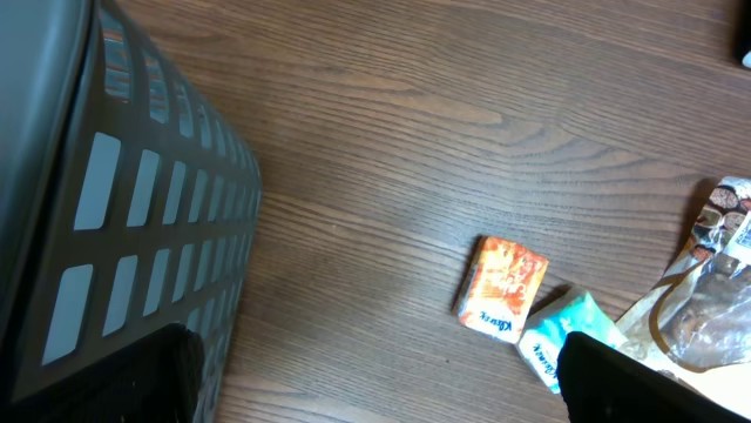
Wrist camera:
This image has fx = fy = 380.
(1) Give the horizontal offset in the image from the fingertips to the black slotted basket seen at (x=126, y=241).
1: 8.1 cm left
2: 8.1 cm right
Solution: 1
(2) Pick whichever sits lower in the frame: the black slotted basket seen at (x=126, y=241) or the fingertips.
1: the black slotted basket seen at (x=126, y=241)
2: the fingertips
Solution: 2
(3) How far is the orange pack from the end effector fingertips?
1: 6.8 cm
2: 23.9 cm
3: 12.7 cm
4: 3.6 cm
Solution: 2
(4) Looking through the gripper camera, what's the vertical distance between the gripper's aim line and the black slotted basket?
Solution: 1.0 cm up
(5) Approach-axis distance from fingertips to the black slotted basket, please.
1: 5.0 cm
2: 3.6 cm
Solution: 2
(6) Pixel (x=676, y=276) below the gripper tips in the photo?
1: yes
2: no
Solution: 2
